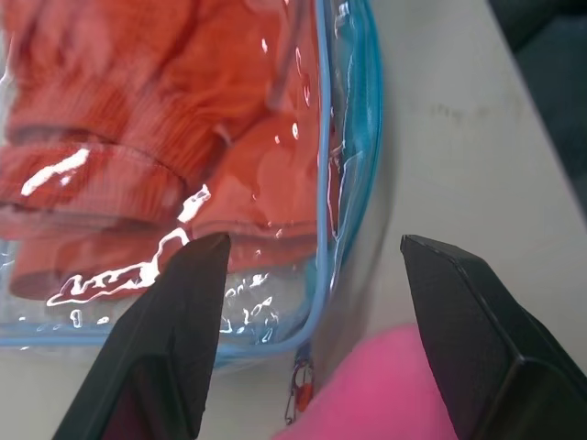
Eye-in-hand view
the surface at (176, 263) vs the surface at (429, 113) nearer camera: The surface at (176, 263)
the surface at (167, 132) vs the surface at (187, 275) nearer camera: The surface at (187, 275)
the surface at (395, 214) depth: 0.173 meters
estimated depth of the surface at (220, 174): 0.159 meters
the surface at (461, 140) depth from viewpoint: 0.177 meters
